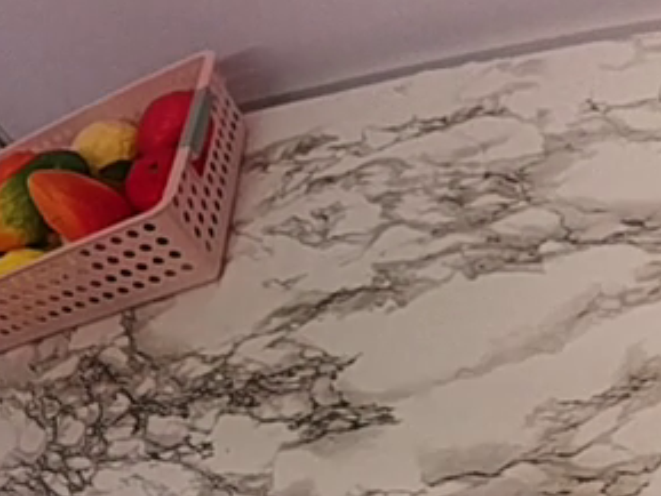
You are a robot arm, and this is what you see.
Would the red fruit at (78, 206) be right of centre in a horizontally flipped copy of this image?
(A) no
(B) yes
(B) yes
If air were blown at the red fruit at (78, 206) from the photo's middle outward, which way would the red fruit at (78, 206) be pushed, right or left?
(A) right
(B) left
(B) left
